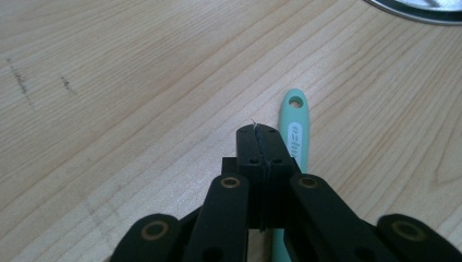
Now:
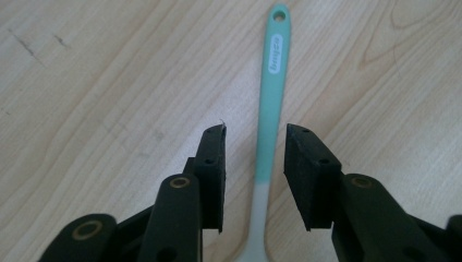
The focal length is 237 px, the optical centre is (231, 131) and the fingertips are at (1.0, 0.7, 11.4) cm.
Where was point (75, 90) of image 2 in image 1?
[64, 146]
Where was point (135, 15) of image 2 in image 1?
[166, 74]
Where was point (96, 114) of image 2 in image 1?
[81, 184]
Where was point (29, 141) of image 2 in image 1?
out of view
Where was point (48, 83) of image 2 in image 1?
[30, 130]
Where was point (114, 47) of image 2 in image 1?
[131, 104]
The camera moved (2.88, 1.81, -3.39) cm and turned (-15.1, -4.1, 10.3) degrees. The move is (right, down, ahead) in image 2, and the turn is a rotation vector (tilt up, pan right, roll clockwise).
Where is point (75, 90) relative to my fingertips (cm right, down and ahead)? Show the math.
In image 1: (64, 146)
Lens distortion: small
Corrected for the turn = (64, 146) rotated by (15.1, 4.1, -10.3) degrees = (87, 111)
Shift in y = 111 - 90 = 21 px
Pixels from centre = 111 - 131 = -20 px
Depth = (focal length × move down - pixels from centre × move ahead) / shift = (237 × 1.81 - (-20) × (-3.39)) / 21 = (428.97 - 67.8) / 21 = 361.17 / 21 = 17.2 cm
Right of the camera = (x - centre x) × depth / focal length = (75 - 231) × 17.2 / 237 = -11.3 cm
Down from the camera = (y - centre y) × depth / focal length = (90 - 131) × 17.2 / 237 = -3.0 cm
From the fingertips = (right, down, depth) - fingertips = (-11.3, -3.0, 17.2) - (1.0, 0.7, 11.4) = (-12.3, -3.7, 5.8) cm
Is that point where the fingertips would close? no
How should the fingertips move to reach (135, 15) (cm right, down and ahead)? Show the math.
In image 1: (166, 74)
Lens distortion: small
Corrected for the turn = (166, 74) rotated by (15.1, 4.1, -10.3) degrees = (163, 17)
Shift in x = 163 - 135 = 28 px
Pixels from centre = 163 - 231 = -68 px
Depth = (focal length × move right - pixels from centre × move ahead) / shift = (237 × 2.88 - (-68) × (-3.39)) / 28 = (682.56 - 230.52) / 28 = 452.04 / 28 = 16.1 cm
Right of the camera = (x - centre x) × depth / focal length = (135 - 231) × 16.1 / 237 = -6.5 cm
Down from the camera = (y - centre y) × depth / focal length = (15 - 131) × 16.1 / 237 = -7.9 cm
From the fingertips = (right, down, depth) - fingertips = (-6.5, -7.9, 16.1) - (1.0, 0.7, 11.4) = (-7.5, -8.6, 4.7) cm
Is that point where the fingertips would close? no
